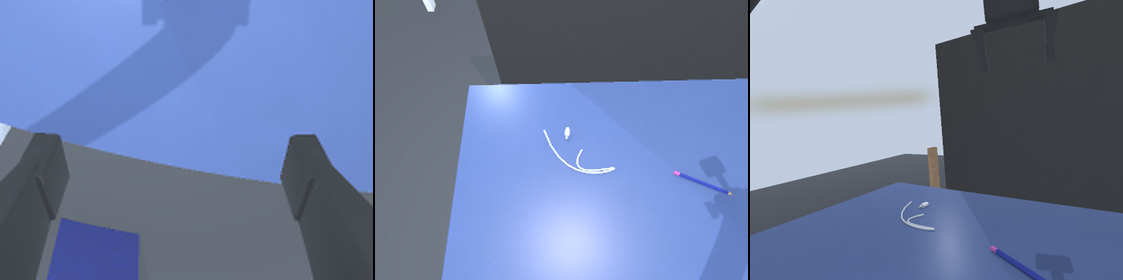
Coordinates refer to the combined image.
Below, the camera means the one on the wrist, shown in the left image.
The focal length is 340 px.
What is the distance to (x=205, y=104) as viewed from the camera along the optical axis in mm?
464

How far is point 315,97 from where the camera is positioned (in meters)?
0.472

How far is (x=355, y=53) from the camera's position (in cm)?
43.3

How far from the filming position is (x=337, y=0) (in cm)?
38.4
